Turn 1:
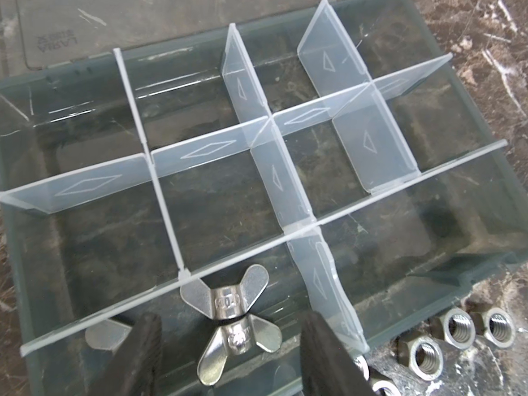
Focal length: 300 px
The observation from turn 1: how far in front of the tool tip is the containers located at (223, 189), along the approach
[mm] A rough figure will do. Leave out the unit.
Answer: 124
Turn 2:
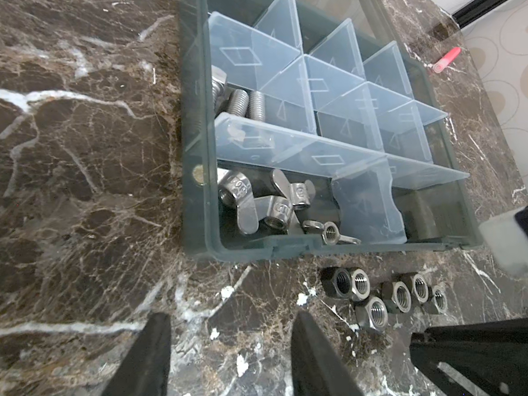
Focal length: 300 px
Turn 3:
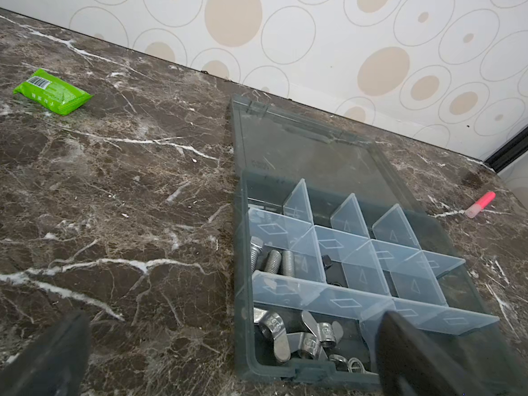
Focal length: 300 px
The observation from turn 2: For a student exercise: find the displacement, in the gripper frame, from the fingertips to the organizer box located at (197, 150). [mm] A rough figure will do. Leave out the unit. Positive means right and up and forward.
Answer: (-17, 13, 97)
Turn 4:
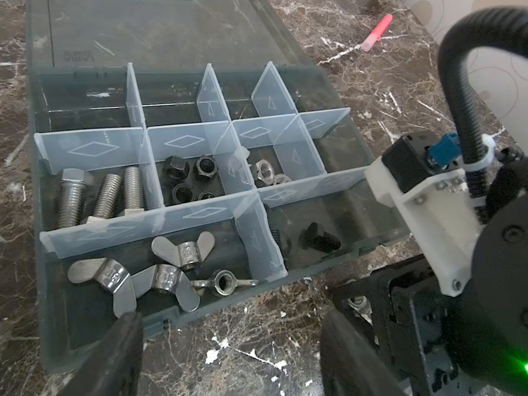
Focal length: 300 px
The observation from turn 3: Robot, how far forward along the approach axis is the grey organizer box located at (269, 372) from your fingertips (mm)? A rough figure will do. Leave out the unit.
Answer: 72
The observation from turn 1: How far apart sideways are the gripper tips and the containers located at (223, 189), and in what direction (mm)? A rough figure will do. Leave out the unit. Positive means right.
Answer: -3
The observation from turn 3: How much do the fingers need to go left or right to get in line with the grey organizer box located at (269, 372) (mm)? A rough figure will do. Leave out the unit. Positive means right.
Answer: 30
